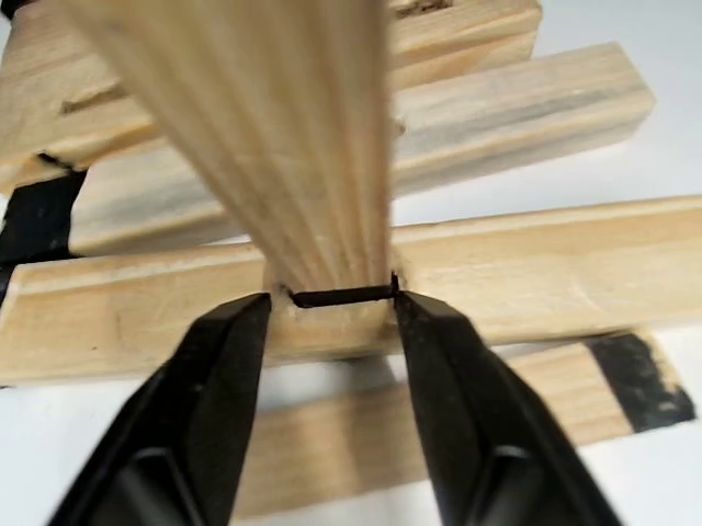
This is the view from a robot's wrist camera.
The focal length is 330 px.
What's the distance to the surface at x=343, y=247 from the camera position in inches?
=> 3.0 inches
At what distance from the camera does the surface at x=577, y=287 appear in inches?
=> 4.2 inches
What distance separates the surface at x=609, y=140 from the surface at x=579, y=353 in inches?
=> 3.8 inches
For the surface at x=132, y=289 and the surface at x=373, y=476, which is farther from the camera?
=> The surface at x=132, y=289
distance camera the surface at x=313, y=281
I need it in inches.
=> 3.7 inches
